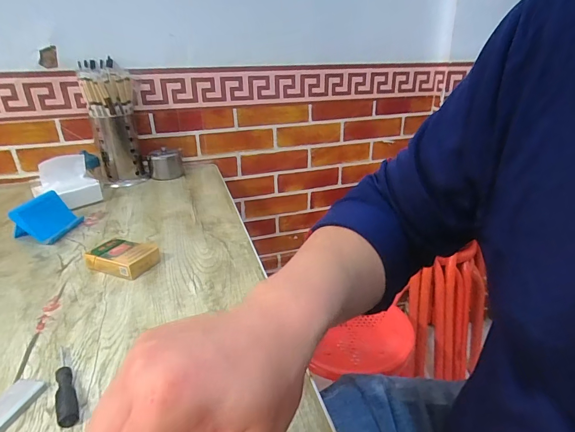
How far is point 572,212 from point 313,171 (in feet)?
3.194

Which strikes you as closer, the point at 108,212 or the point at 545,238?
the point at 545,238

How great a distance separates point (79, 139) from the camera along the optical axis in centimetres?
91.2

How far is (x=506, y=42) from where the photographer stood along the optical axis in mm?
242

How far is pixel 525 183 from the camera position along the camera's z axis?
23.8 cm

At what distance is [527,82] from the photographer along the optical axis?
229 mm

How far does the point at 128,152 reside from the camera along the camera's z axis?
0.859 metres

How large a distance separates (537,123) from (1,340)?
52.9cm

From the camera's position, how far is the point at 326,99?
3.595 feet

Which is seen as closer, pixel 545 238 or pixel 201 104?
pixel 545 238

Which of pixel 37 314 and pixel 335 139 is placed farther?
pixel 335 139

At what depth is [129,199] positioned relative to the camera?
78.9cm

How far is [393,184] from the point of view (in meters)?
0.372

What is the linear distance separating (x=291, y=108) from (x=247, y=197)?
29.7 cm

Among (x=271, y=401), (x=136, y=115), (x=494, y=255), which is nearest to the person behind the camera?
(x=271, y=401)

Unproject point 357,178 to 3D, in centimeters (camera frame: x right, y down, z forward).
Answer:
(23.6, -12.5, 123.6)

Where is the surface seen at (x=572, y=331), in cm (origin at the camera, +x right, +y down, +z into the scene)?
(16.2, 6.6, 20.7)

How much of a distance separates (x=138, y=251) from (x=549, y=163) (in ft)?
1.569

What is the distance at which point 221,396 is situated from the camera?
6.75 inches

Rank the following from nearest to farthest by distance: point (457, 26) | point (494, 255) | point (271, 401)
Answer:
point (271, 401), point (494, 255), point (457, 26)

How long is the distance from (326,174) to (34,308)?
35.41 inches

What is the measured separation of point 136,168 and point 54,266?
405mm

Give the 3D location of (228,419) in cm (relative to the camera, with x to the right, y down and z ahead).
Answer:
(-2.8, 9.5, 17.0)
